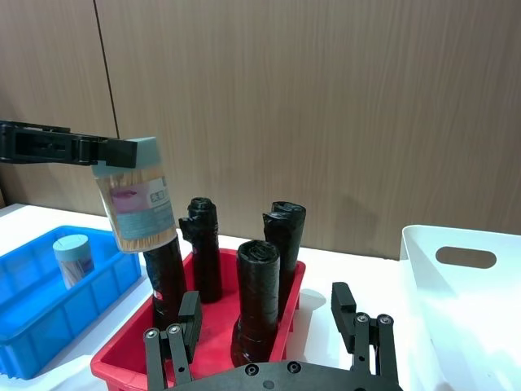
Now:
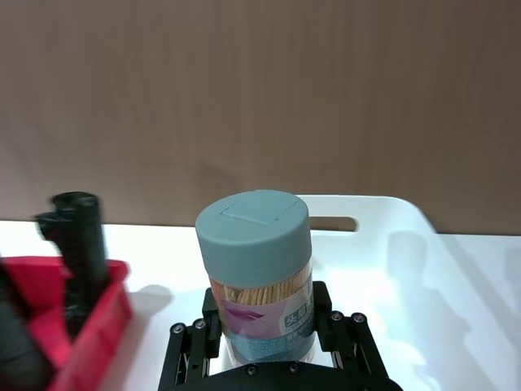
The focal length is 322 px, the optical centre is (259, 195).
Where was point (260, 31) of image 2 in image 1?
[418, 100]
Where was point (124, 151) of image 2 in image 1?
[289, 183]
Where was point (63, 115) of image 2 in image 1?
[250, 152]
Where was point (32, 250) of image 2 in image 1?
hidden
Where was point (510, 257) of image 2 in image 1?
out of view
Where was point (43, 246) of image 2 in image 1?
hidden
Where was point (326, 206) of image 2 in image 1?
[468, 238]
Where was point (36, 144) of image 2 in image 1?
[222, 173]
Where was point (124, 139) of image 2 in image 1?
[291, 174]
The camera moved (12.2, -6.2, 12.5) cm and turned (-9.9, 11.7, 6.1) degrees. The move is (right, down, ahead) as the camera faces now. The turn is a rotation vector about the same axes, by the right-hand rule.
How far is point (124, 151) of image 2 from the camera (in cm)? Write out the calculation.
Match in image 1: (289, 183)
Lens distortion: small
Without the rotation = (289, 183) rotated by (9.9, -11.7, -6.1) degrees = (218, 127)
Disparity in x = 218 - 124 = 94 px
Pixels from centre = 218 - 259 = -41 px
Depth = (focal length * move right - pixels from centre * move ahead) / disparity = (322 * 12.2 - (-41) * 12.5) / 94 = (3928.4 - (-512.5)) / 94 = 4440.9 / 94 = 47.2 cm
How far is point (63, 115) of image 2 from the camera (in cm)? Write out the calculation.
Match in image 1: (250, 152)
Lens distortion: small
Without the rotation = (250, 152) rotated by (9.9, -11.7, -6.1) degrees = (173, 96)
Disparity in x = 173 - 63 = 110 px
Pixels from centre = 173 - 259 = -86 px
Depth = (focal length * move right - pixels from centre * move ahead) / disparity = (322 * 12.2 - (-86) * 12.5) / 110 = (3928.4 - (-1075)) / 110 = 5003.4 / 110 = 45.5 cm
